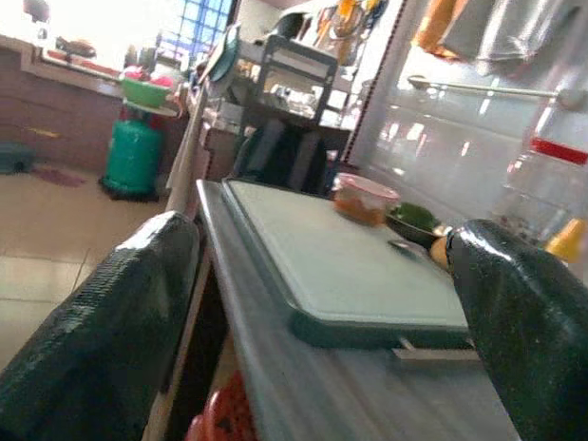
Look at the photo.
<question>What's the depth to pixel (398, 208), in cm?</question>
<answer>79.7 centimetres.</answer>
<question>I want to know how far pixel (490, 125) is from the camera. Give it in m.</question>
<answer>0.918 metres.</answer>
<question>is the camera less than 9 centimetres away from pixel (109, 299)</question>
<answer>Yes.</answer>
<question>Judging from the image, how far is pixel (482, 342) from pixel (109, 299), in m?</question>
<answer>0.077 metres.</answer>
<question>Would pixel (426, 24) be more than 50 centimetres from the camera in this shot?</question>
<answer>Yes.</answer>
